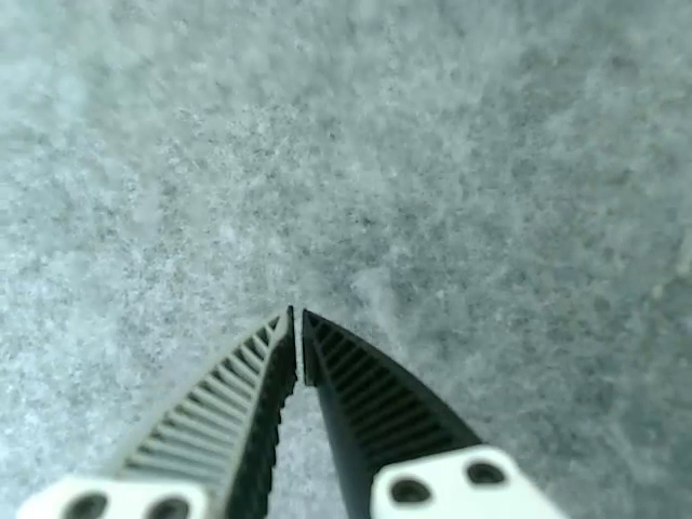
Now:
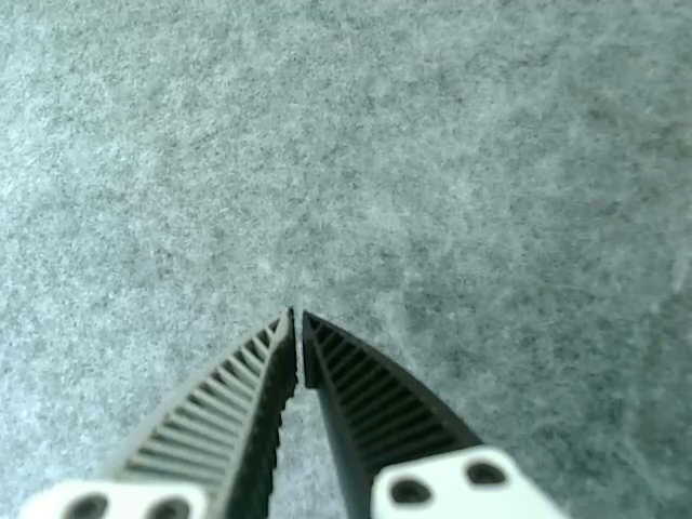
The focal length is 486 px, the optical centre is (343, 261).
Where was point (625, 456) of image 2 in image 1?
[609, 439]
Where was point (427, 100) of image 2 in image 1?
[421, 31]
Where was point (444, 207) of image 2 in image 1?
[437, 167]
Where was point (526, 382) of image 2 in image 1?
[515, 365]
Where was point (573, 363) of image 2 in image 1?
[566, 346]
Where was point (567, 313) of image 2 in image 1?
[564, 293]
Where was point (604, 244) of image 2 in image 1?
[611, 218]
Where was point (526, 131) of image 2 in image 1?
[535, 79]
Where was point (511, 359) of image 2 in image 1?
[502, 341]
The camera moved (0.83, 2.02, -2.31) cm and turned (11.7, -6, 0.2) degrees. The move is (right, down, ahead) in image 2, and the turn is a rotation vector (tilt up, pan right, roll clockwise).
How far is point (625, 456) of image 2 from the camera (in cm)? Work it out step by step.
Same point in image 1: (609, 439)
Lens distortion: small
Without the rotation = (609, 439) rotated by (-11.7, 6, -0.2) degrees = (715, 580)
Shift in y = 580 - 456 = 124 px
Pixels from centre = 580 - 261 = 319 px
Depth = (focal length * move down - pixels from centre * move ahead) / shift = (486 * 2.02 - 319 * (-2.31)) / 124 = (981.72 - (-736.89)) / 124 = 1718.61 / 124 = 13.9 cm
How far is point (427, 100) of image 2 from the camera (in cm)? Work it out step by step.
Same point in image 1: (421, 31)
Lens distortion: small
Without the rotation = (421, 31) rotated by (-11.7, 6, -0.2) degrees = (466, 139)
Shift in x = 466 - 427 = 39 px
Pixels from centre = 466 - 343 = 123 px
Depth = (focal length * move right - pixels from centre * move ahead) / shift = (486 * 0.83 - 123 * (-2.31)) / 39 = (403.38 - (-284.13)) / 39 = 687.51 / 39 = 17.6 cm
